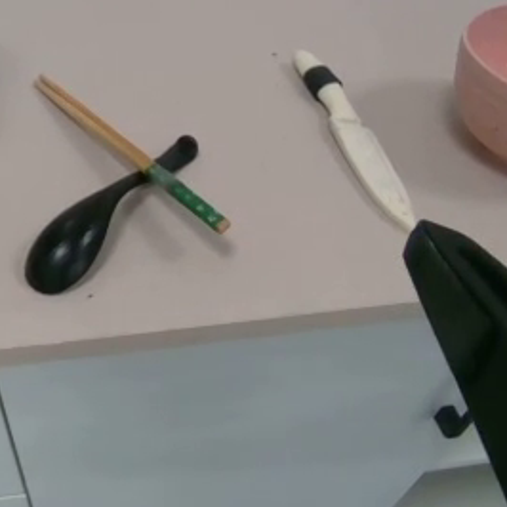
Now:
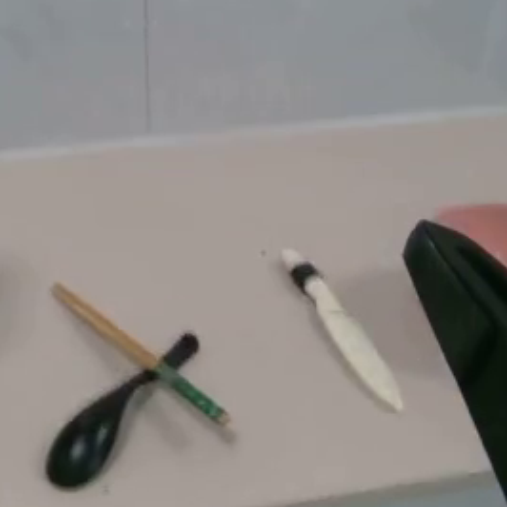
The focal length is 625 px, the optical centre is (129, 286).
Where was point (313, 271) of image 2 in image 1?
[330, 77]
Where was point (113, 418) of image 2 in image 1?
[101, 221]
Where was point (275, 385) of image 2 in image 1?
[278, 196]
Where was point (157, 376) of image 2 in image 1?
[150, 178]
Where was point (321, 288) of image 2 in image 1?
[336, 95]
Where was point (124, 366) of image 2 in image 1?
[114, 167]
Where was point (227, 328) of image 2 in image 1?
[229, 131]
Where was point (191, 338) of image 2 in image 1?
[189, 141]
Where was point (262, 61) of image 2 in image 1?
out of view
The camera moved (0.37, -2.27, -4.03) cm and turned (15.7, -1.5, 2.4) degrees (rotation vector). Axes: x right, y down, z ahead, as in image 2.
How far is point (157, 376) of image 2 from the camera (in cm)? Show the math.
Match in image 1: (150, 178)
Lens distortion: small
With the camera's turn undone = (150, 178) rotated by (-15.7, 1.5, -2.4) degrees = (165, 349)
Shift in y = 349 - 376 = -27 px
Pixels from centre = 349 - 286 = 63 px
Depth = (focal length × move down - pixels from centre × move ahead) / shift = (625 × (-2.27) - 63 × (-4.03)) / (-27) = (-1418.75 - (-253.89)) / (-27) = -1164.86 / (-27) = 43.1 cm
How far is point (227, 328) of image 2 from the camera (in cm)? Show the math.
Match in image 1: (229, 131)
Lens distortion: small
With the camera's turn undone = (229, 131) rotated by (-15.7, 1.5, -2.4) degrees = (240, 301)
Shift in y = 301 - 328 = -27 px
Pixels from centre = 301 - 286 = 15 px
Depth = (focal length × move down - pixels from centre × move ahead) / shift = (625 × (-2.27) - 15 × (-4.03)) / (-27) = (-1418.75 - (-60.45)) / (-27) = -1358.3 / (-27) = 50.3 cm
